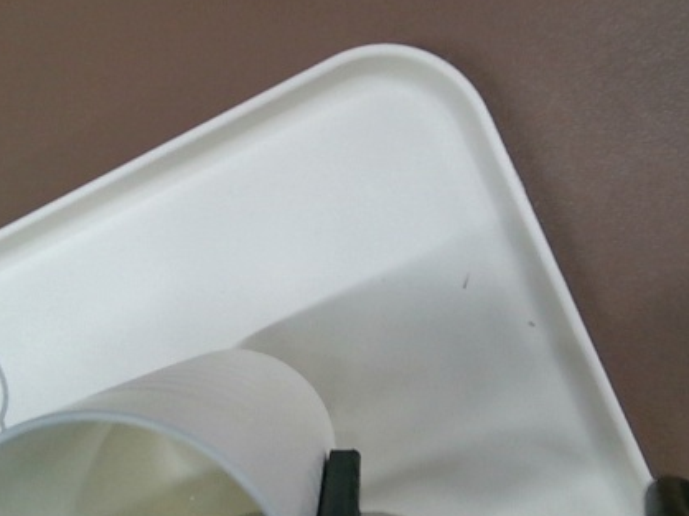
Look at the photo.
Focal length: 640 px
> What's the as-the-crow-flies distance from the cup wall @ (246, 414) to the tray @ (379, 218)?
Roughly 0.08 m.
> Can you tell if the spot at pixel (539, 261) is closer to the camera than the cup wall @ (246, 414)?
Nope.
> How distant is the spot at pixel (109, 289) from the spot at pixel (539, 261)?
Roughly 0.14 m.
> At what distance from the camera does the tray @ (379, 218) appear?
Roughly 0.20 m.
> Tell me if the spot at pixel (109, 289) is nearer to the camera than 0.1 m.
Nope.
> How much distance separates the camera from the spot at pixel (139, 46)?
Roughly 0.21 m.
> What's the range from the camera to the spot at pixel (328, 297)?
Roughly 0.20 m.
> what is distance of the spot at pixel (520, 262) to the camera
Roughly 0.19 m.
